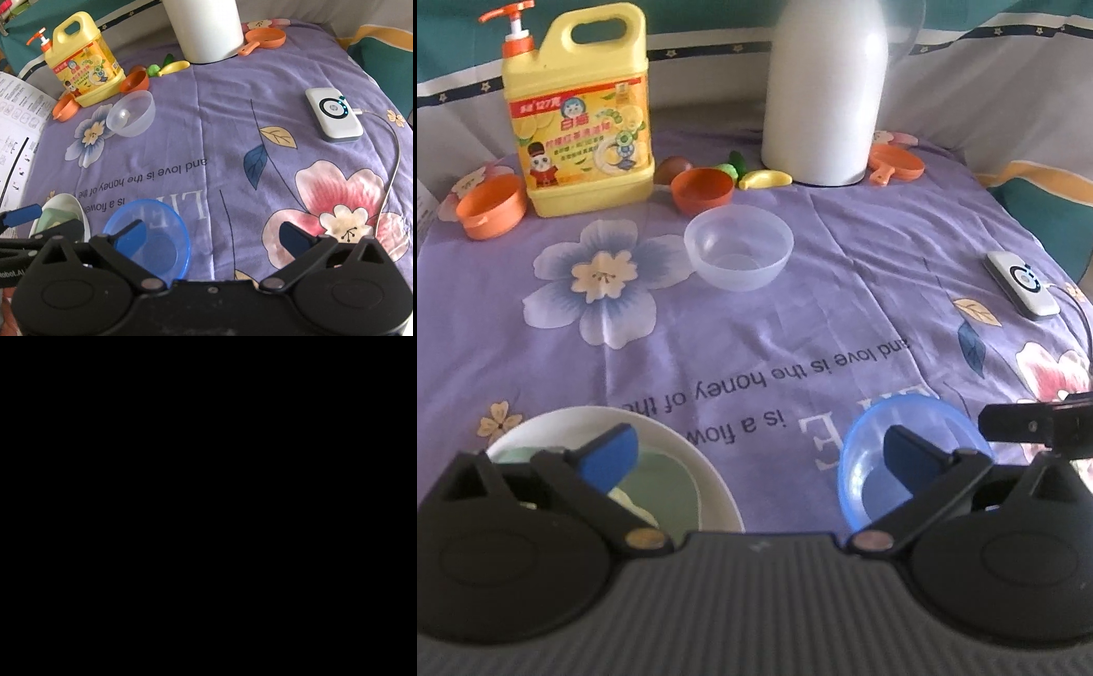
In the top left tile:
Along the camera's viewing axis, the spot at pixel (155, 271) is 8.4 in out.
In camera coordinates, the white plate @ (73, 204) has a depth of 11.0 in.
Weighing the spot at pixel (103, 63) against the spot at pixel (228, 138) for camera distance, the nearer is the spot at pixel (228, 138).
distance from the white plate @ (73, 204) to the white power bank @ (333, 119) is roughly 15.8 in
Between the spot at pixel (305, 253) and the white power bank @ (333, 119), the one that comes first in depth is the spot at pixel (305, 253).
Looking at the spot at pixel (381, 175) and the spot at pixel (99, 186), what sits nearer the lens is the spot at pixel (381, 175).
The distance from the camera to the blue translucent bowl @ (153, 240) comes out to 9.2 in.
